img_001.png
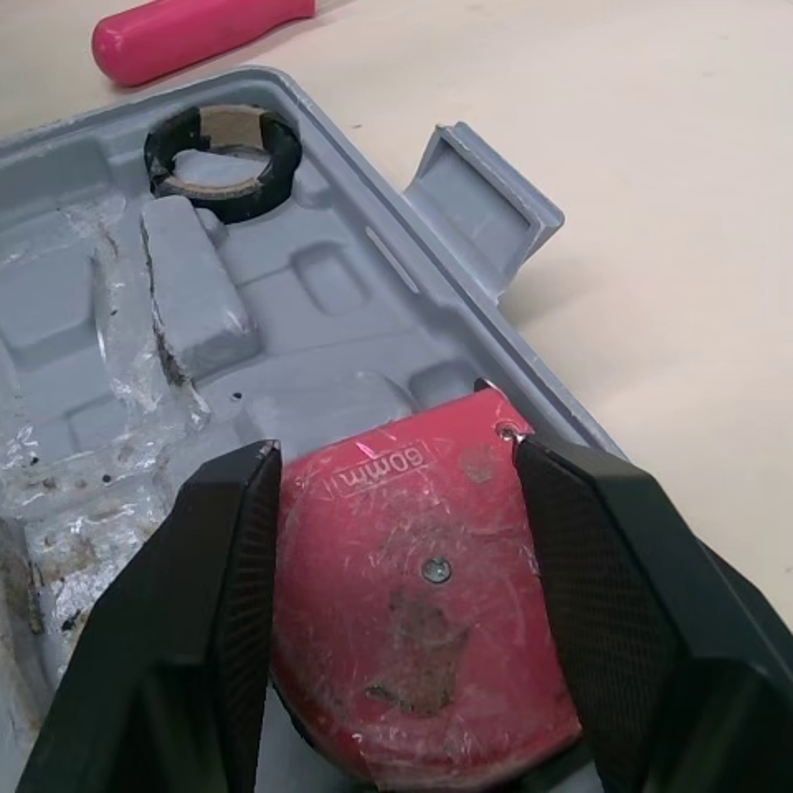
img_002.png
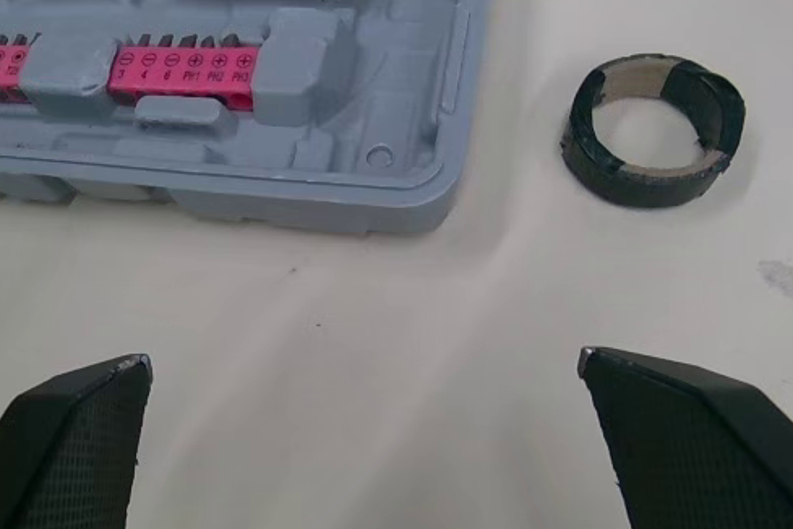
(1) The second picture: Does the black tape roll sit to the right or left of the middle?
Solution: Right
